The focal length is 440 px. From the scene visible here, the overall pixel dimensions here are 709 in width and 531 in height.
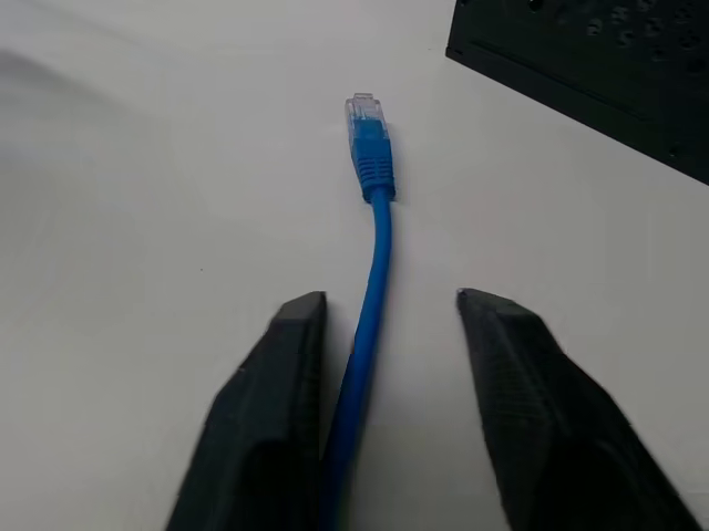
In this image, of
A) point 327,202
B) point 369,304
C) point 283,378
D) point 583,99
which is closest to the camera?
point 283,378

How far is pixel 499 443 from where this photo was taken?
0.235ft

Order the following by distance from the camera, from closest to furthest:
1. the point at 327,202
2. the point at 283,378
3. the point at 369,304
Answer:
the point at 283,378, the point at 369,304, the point at 327,202

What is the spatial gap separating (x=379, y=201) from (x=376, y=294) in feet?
0.108

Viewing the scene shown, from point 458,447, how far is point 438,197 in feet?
0.246

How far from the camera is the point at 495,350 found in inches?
2.92

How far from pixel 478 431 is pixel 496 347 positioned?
0.022 metres

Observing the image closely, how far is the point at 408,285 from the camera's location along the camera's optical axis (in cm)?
10.9

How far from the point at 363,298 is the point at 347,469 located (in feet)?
0.130

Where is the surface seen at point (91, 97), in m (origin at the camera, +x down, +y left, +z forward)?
(-0.065, 0.099, 0.167)

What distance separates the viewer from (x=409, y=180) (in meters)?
0.137

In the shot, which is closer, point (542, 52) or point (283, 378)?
point (283, 378)

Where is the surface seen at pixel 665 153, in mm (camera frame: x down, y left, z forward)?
(-41, -116, 158)

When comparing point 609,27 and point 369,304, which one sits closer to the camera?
point 369,304

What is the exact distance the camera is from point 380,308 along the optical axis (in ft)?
0.326

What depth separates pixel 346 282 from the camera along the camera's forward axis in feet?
0.356

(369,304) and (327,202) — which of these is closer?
(369,304)

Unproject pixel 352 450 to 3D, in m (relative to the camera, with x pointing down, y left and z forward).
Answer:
(0.035, -0.001, 0.082)

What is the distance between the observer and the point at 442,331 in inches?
3.95

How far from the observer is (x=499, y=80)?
193mm

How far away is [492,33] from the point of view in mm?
180

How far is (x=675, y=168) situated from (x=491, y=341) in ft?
0.446
